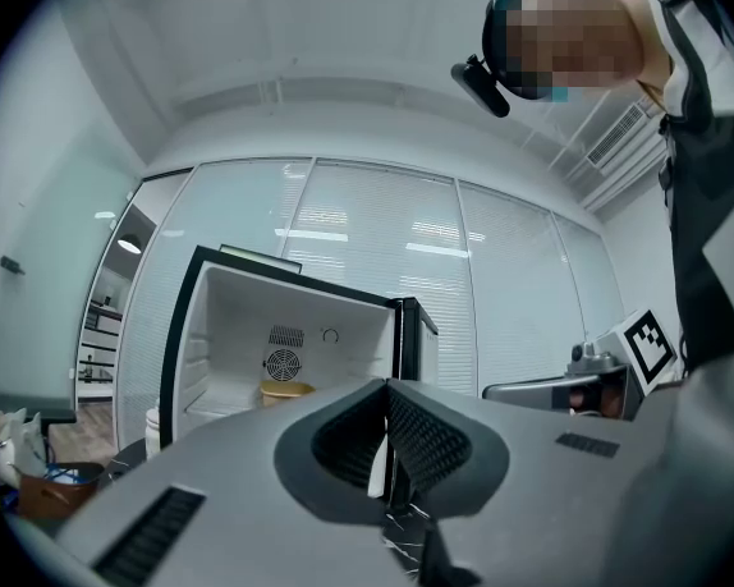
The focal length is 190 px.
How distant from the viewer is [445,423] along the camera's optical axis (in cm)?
6.3

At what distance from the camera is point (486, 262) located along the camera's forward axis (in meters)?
1.075

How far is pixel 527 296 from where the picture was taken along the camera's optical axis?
102.6 cm

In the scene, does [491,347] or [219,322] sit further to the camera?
[491,347]

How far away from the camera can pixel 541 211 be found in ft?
4.337

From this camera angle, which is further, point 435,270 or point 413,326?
point 435,270

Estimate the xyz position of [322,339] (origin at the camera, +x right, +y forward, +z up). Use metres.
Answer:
(-0.127, 0.543, -0.132)

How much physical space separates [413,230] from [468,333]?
66.9cm

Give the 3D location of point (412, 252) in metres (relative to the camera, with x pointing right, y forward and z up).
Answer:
(0.256, 1.056, 0.233)

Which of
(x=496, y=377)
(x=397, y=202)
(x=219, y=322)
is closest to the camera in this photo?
(x=219, y=322)

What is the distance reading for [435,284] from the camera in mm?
1003

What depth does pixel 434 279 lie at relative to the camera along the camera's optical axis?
3.318ft

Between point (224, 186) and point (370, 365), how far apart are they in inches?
62.04

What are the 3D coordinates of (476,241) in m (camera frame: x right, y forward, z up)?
(0.711, 1.120, 0.343)

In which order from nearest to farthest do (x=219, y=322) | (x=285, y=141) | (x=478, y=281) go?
(x=219, y=322) < (x=478, y=281) < (x=285, y=141)

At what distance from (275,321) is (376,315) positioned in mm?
271

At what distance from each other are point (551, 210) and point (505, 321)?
4.794 feet

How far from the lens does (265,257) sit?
34.8 cm

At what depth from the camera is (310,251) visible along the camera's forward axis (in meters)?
1.013

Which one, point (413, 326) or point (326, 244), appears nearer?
point (413, 326)

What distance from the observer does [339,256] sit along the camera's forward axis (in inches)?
40.02

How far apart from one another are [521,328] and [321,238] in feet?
4.244

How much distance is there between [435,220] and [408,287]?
0.515 m
